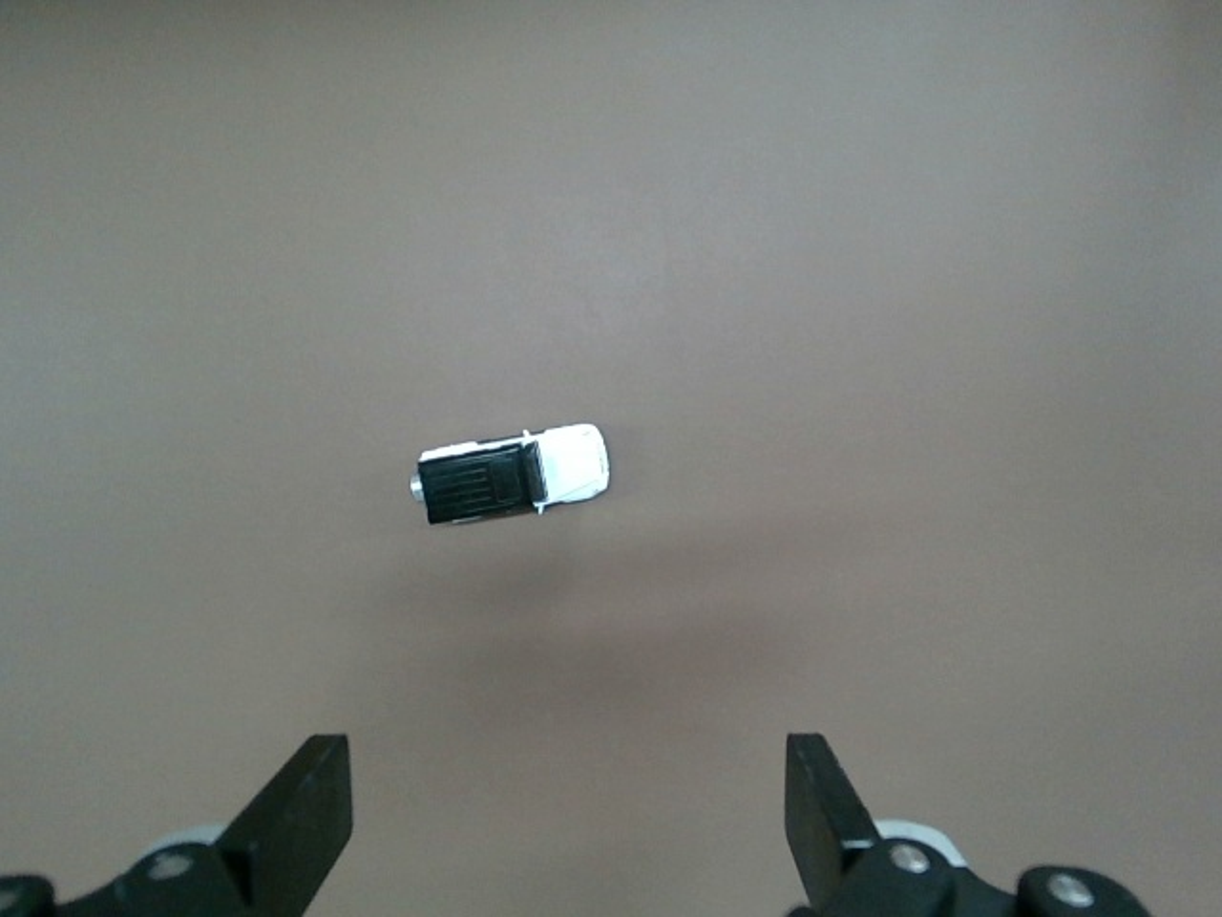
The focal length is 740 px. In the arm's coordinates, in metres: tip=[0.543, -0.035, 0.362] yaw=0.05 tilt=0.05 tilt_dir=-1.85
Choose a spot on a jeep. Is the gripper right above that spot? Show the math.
Jeep: pixel (510, 474)
Where the gripper would land: (610, 485)
Error right in the picture: about -0.064 m
Error up in the picture: about 0.015 m
Picture right, in the arm's axes = (cos(yaw), sin(yaw)) = (cos(0.05), sin(0.05)) = (0.999, 0.050)
Picture up, in the arm's axes = (-sin(yaw), cos(yaw)) = (-0.050, 0.999)
Move = error right * picture right + error up * picture up = -0.064 * (0.999, 0.050) + 0.015 * (-0.050, 0.999) = (-0.065, 0.012) m
New position = tip + move = (0.543, -0.035) + (-0.065, 0.012) = (0.478, -0.023) m
Length of the move = sqrt((-0.065)^2 + 0.012^2) = 0.066 m
Lined up (within 0.02 m)? 0.066 >= 0.02, so no
